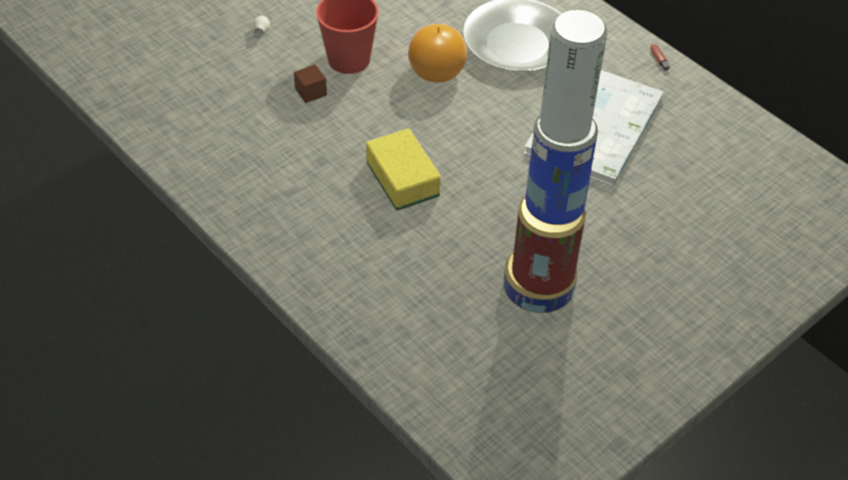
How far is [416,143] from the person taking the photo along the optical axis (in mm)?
1577

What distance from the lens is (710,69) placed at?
2.23 metres

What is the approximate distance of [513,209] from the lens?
1559 millimetres

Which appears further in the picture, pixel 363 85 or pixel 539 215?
pixel 363 85

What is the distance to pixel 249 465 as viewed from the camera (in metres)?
2.21

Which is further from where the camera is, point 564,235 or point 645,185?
point 645,185

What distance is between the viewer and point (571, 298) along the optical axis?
146.2 cm

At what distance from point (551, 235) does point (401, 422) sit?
0.26m

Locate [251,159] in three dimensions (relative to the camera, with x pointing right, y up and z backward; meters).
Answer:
(-0.222, 0.104, -1.605)

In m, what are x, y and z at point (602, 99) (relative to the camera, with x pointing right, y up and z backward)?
(0.239, 0.188, -1.671)

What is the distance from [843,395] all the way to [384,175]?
1202 millimetres

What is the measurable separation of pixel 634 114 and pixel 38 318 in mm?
1311

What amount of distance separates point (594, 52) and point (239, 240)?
54.9cm

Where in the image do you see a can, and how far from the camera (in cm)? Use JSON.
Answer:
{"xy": [545, 253], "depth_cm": 136.6}

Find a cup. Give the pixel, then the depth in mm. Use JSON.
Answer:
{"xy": [348, 44], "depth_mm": 1662}

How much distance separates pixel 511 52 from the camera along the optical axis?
5.720 ft

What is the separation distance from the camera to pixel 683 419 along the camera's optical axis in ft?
4.48

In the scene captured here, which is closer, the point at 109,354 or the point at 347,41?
the point at 347,41

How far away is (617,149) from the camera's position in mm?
1610
